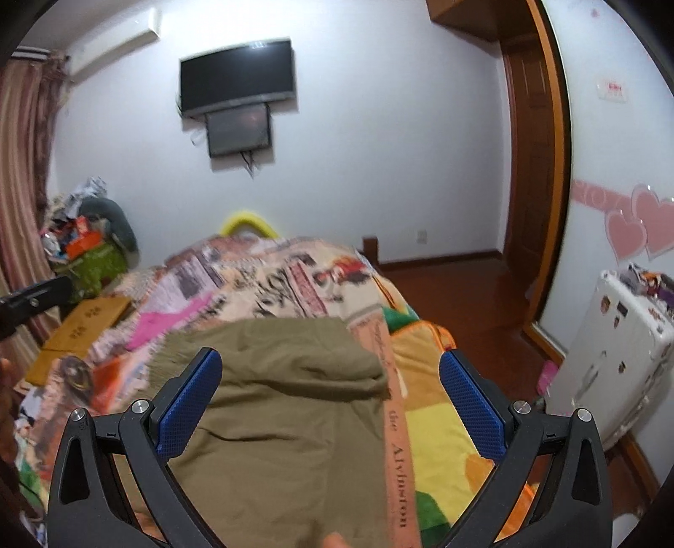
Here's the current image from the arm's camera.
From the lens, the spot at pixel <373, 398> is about 344mm away.
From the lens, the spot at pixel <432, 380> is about 383mm away.
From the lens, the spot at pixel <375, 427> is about 305mm away.
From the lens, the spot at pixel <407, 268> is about 1983mm away.
